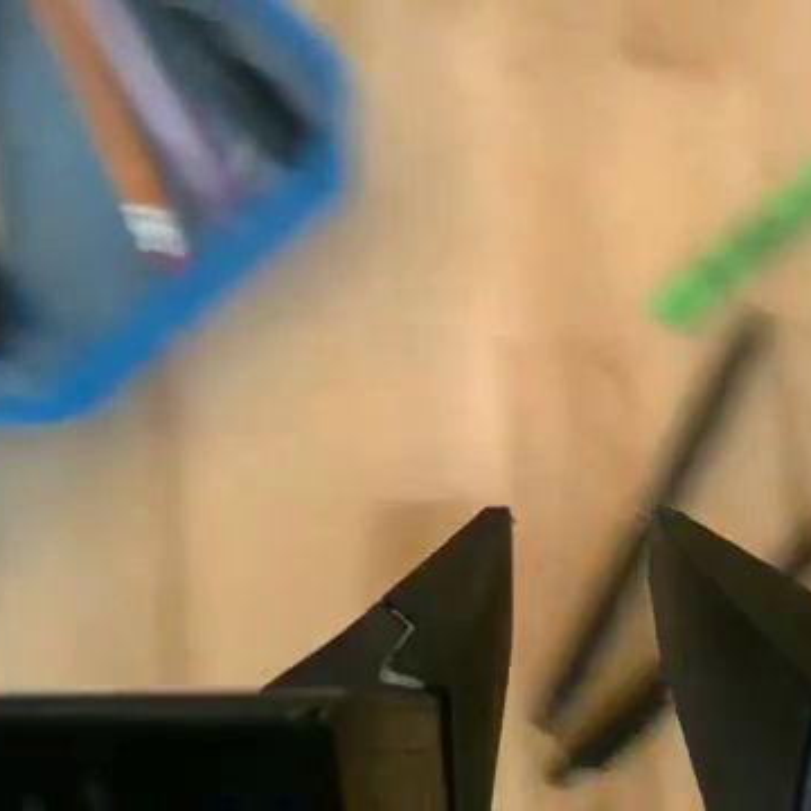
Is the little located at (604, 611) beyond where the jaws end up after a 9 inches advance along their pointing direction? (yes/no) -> No
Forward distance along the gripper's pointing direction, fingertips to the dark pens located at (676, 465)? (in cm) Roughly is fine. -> 12 centimeters
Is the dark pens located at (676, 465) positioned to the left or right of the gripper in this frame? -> Right
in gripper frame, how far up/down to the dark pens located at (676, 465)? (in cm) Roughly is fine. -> Down 4 centimeters
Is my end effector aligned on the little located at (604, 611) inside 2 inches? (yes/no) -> No
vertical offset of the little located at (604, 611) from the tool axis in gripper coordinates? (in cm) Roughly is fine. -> Down 8 centimeters
